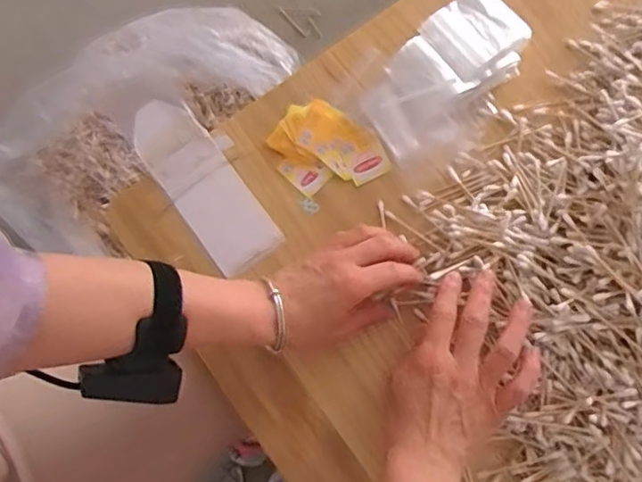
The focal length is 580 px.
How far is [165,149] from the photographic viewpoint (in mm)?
528

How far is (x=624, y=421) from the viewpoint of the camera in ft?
1.428

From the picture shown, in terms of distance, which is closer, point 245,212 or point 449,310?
point 449,310

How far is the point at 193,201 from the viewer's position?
20.69 inches

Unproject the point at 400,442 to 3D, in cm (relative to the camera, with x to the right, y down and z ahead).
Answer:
(5.5, 13.9, 40.3)

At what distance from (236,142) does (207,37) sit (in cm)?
40.6

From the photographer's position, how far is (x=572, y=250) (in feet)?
1.502

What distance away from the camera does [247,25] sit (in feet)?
3.203

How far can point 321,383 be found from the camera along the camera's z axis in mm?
470

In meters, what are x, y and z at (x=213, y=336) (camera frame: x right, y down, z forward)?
(-0.074, 0.066, 0.403)

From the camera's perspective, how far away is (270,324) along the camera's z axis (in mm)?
421

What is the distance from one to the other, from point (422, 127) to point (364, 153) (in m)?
0.055

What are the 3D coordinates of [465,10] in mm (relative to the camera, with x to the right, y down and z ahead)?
(128, -204, 515)

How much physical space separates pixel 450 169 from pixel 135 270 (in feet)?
0.913

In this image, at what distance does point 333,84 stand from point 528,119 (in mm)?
180

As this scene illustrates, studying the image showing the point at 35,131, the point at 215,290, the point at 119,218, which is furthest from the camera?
the point at 35,131

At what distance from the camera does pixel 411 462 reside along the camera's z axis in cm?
39.3

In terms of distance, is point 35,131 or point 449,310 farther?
point 35,131

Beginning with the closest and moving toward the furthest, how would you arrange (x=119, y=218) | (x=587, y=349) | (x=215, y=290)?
(x=215, y=290)
(x=587, y=349)
(x=119, y=218)

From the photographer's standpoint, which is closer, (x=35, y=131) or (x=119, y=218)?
(x=119, y=218)

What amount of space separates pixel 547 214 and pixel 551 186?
29mm

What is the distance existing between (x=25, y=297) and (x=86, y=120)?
66.3 centimetres

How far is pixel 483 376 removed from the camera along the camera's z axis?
0.415 metres
